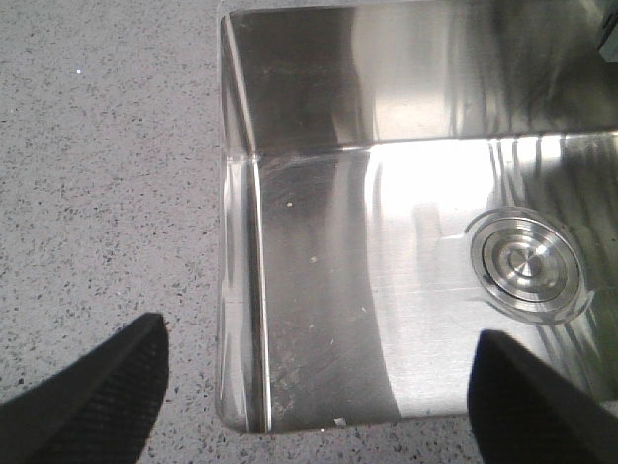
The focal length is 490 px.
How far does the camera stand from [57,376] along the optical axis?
8.5cm

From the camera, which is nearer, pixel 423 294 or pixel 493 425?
pixel 493 425

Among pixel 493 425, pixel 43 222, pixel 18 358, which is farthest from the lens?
pixel 43 222

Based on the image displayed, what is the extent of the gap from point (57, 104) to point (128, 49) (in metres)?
0.069

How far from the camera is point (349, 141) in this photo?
0.564 metres

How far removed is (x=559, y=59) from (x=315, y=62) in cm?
24.7

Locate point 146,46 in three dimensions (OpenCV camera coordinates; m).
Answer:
(-0.125, -0.143, 0.370)

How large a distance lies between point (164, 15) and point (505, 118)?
15.29 inches

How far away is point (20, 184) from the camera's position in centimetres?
30.4

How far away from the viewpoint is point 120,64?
359mm

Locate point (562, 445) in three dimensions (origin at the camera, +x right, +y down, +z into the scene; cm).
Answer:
(4.1, 3.4, 8.2)

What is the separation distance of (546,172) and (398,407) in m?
0.323

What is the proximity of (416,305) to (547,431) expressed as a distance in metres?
0.406

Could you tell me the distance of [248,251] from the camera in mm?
486

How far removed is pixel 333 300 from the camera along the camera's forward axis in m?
0.478

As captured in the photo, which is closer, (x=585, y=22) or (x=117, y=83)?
(x=117, y=83)

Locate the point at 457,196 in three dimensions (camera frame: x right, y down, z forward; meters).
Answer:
(0.166, -0.040, 0.549)

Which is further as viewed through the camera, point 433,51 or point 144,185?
point 433,51

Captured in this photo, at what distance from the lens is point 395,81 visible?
0.496m

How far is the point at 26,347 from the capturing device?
25.6cm

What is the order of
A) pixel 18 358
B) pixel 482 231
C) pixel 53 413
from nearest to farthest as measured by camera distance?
1. pixel 53 413
2. pixel 18 358
3. pixel 482 231

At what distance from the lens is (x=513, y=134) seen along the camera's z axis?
0.587m

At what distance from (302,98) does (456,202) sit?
206 mm
